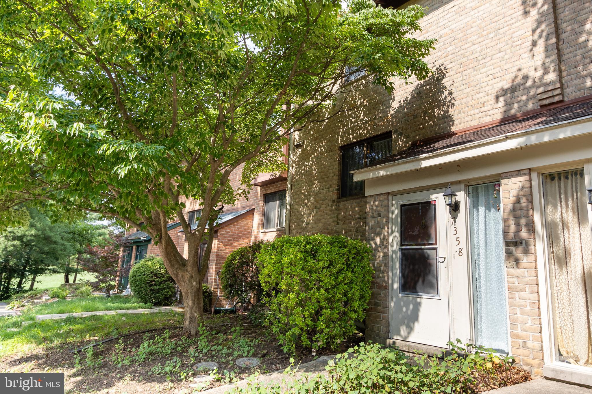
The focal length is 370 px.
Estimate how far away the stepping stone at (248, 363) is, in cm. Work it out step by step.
Edge pixels: (235, 362), (260, 362)
Actual size ≈ 40.4 cm
Apparent size = 260 - 235 = 25 px
Distance from the camera = focal length · actual size / apparent size = 370 · 40.4 / 25 = 597.9 cm
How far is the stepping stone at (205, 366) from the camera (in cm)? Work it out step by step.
Edge pixels: (192, 366), (218, 365)
Actual size ≈ 40.3 cm
Apparent size = √((218 - 192)² + (366 - 365)²) = 26 px
Distance from the camera = focal length · actual size / apparent size = 370 · 40.3 / 26 = 573.5 cm
